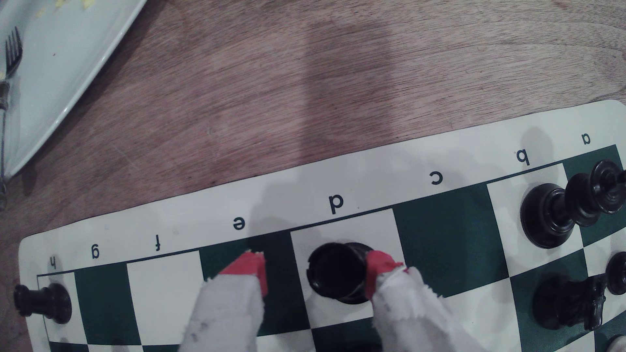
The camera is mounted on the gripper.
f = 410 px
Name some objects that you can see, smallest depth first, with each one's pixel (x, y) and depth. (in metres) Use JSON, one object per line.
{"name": "black chess pawn", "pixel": [559, 300], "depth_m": 0.111}
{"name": "black chess pawn", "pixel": [549, 213], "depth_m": 0.120}
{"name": "black chess pawn", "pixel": [53, 301], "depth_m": 0.136}
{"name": "green and white chessboard", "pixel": [446, 206], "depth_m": 0.141}
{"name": "white plate", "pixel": [65, 46], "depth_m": 0.180}

